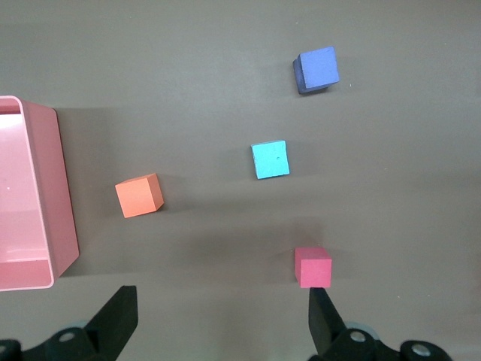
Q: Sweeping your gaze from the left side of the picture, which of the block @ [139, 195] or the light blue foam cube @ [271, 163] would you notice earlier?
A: the block
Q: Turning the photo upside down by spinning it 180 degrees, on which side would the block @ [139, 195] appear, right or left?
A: right
